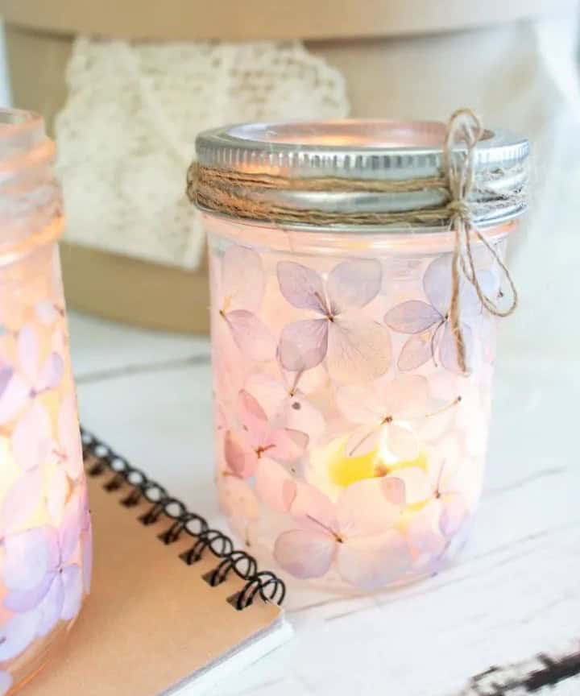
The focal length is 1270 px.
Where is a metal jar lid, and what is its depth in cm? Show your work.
Pixel: (365, 165)
Edges: (196, 151), (524, 177)
Apparent size = sqrt((524 - 196)**2 + (177 - 151)**2) = 329 px
Real size ~ 7.3 cm
Depth = focal length * real size / apparent size = 1270 * 7.3 / 329 = 28.2 cm
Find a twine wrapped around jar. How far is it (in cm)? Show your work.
Pixel: (448, 212)
Edges: (187, 183), (523, 207)
Apparent size = sqrt((523 - 187)**2 + (207 - 183)**2) = 337 px
Real size ~ 7.4 cm
Depth = focal length * real size / apparent size = 1270 * 7.4 / 337 = 27.9 cm
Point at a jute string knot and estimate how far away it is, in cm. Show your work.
Pixel: (465, 225)
Edges: (460, 109), (465, 370)
Apparent size = sqrt((465 - 460)**2 + (370 - 109)**2) = 261 px
Real size ~ 5.7 cm
Depth = focal length * real size / apparent size = 1270 * 5.7 / 261 = 27.7 cm
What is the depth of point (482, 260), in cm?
30.4
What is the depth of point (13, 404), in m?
0.266
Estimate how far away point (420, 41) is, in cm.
39.3
